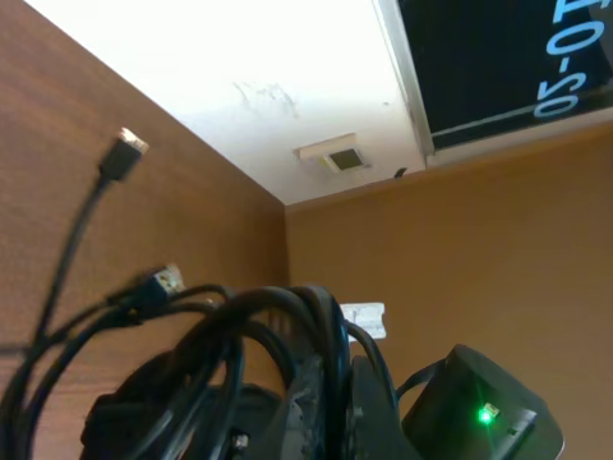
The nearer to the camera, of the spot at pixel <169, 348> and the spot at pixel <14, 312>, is the spot at pixel <14, 312>.
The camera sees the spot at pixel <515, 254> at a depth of 32.0 inches.
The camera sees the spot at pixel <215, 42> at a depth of 22.3 inches.
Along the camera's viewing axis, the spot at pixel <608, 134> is 31.2 inches out.
